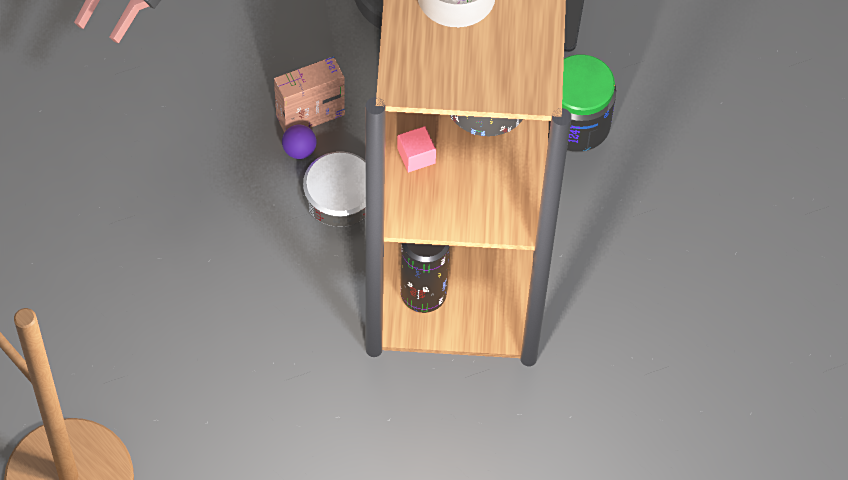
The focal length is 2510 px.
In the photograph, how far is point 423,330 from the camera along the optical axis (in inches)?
111.50

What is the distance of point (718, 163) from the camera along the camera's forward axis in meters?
2.951

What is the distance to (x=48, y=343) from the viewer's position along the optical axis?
2825 mm

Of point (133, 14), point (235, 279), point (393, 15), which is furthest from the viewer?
point (235, 279)

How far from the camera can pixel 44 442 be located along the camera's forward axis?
108.40 inches

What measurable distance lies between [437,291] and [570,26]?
420 millimetres

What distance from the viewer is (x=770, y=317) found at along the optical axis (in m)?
2.858

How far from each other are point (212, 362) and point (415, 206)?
35.7cm

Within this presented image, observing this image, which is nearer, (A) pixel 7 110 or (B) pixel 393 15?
(B) pixel 393 15

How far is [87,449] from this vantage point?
9.024 ft

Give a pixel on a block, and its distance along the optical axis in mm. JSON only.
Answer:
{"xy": [416, 149], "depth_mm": 2601}

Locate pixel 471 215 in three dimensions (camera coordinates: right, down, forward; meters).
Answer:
(0.049, -0.025, 2.601)

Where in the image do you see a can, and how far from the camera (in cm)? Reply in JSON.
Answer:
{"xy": [424, 276], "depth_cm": 275.7}

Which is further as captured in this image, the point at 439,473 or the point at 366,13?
the point at 366,13

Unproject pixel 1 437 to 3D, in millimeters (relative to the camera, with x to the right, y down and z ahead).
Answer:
(-467, 218, 2770)

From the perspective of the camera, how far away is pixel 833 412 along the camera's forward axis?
280.5 cm

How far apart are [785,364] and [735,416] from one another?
0.088 m

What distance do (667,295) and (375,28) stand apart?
0.491 meters

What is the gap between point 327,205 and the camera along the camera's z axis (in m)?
2.874
